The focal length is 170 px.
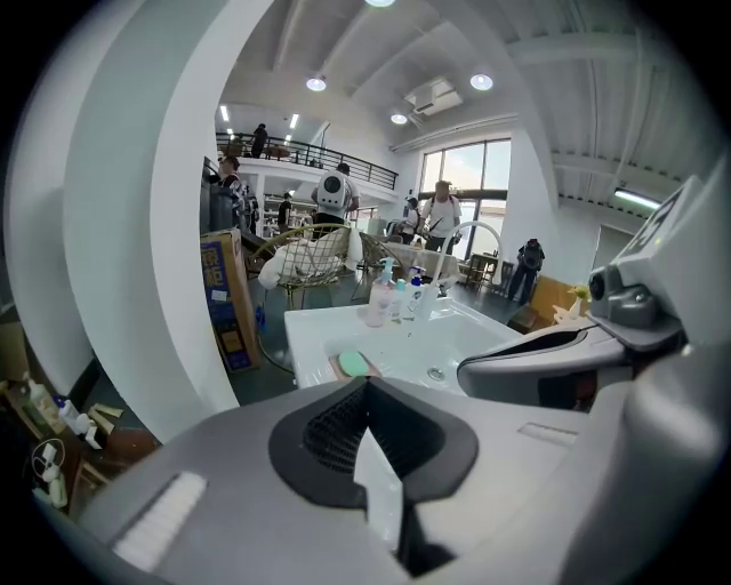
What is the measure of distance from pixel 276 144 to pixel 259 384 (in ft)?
21.46

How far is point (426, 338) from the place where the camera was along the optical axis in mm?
590

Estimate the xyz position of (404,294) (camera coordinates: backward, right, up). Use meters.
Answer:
(-0.525, 0.123, -0.003)

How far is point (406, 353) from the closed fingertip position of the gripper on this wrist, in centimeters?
47.2

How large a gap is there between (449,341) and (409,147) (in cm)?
793.9

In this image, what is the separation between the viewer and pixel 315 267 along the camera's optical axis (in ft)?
2.54

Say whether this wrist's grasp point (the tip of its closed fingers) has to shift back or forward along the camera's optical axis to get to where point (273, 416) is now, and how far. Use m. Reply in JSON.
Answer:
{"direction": "back", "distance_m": 0.053}

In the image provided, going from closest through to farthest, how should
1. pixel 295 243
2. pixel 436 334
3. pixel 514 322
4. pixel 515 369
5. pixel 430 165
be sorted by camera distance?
1. pixel 515 369
2. pixel 436 334
3. pixel 295 243
4. pixel 514 322
5. pixel 430 165

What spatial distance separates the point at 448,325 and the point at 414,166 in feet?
24.60

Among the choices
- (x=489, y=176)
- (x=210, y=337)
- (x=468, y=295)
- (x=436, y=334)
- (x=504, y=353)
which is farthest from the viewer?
(x=489, y=176)

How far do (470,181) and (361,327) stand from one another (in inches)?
255.89

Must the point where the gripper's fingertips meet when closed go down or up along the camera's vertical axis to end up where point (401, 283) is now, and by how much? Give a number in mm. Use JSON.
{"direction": "up", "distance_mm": 81}

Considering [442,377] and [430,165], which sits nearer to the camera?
[442,377]

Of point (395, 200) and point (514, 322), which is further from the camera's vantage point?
point (395, 200)

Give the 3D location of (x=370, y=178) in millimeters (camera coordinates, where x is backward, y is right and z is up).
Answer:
(-6023, 221, 4484)

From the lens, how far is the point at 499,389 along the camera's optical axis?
8.3cm

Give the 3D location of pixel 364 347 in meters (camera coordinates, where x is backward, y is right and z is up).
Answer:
(-0.450, 0.000, -0.146)

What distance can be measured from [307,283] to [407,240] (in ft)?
8.60

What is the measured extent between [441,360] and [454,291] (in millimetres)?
3134

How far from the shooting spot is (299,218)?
5.27 metres

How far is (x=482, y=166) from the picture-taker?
13.278 feet

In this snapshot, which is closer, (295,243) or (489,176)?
(295,243)

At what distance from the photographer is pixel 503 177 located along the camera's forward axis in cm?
364.1

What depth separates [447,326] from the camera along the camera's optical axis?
637mm

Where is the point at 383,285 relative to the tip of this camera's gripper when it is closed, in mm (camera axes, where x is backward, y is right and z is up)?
(-335, 39, 75)

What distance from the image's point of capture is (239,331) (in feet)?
2.27

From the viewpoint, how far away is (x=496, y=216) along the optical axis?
4.10m
